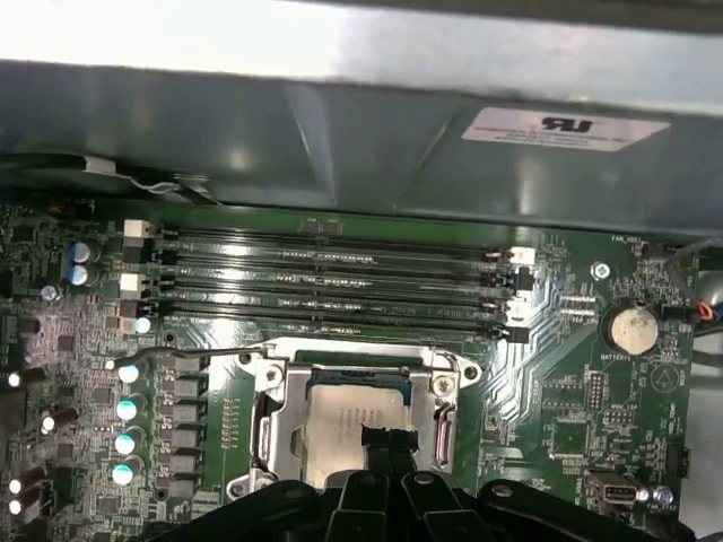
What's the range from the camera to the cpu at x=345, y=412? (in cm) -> It's about 18.2 centimeters away.
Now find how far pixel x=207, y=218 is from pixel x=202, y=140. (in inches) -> It's about 3.0 inches.
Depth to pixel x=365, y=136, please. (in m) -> 0.090 meters.
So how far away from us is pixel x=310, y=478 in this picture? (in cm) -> Approximately 18.2 centimeters.
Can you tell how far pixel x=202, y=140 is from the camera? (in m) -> The camera is 0.115 meters from pixel x=202, y=140.
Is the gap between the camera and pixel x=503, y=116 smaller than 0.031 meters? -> No.
